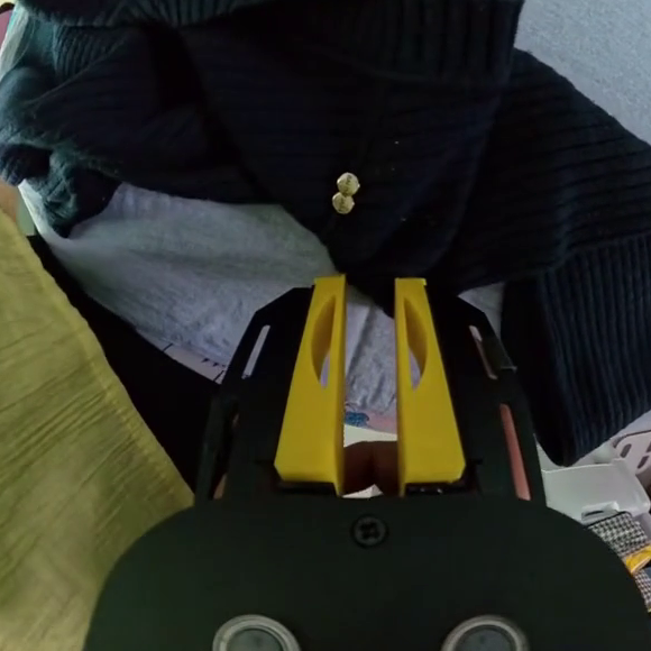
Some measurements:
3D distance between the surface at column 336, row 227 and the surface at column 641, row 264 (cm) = 18.9
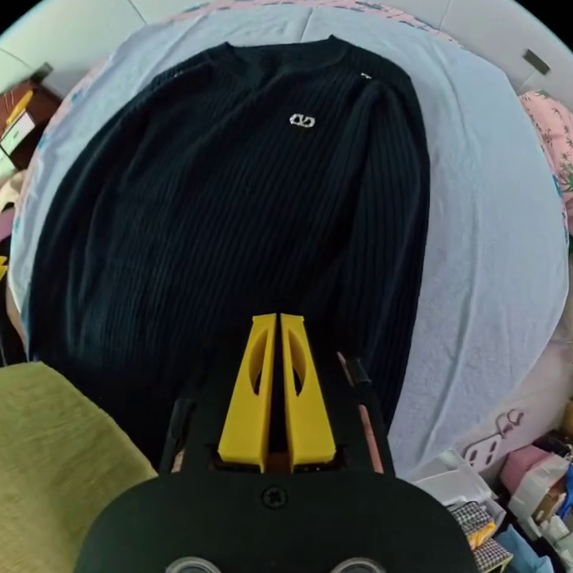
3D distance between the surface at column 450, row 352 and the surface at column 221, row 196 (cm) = 34.0
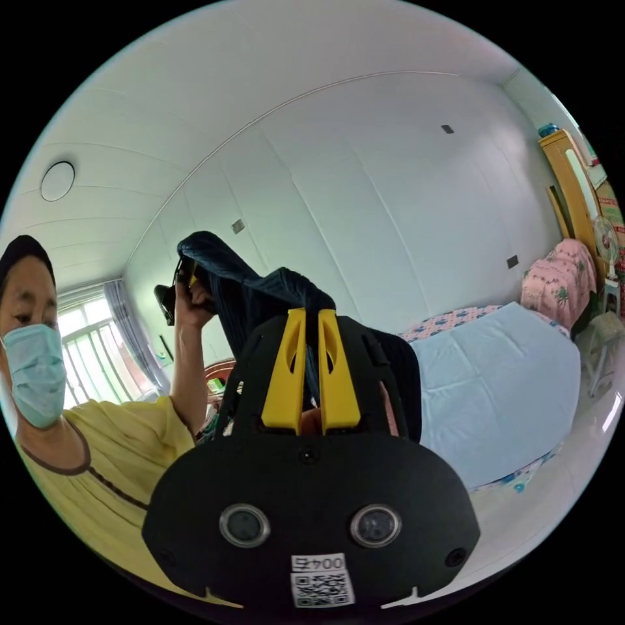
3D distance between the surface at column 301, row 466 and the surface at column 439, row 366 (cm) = 113.3
